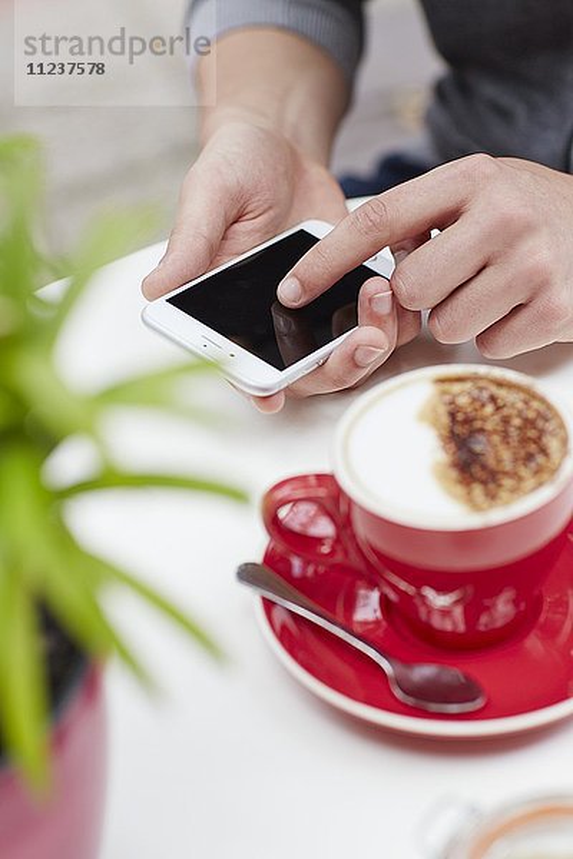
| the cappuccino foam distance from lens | 688 mm |
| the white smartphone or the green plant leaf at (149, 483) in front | the green plant leaf |
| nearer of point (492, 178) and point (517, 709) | point (517, 709) |
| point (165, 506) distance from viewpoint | 818 mm |
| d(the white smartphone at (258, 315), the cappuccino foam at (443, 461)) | 225 mm |
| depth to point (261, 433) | 858 mm |
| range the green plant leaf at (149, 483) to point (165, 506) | 252 mm |
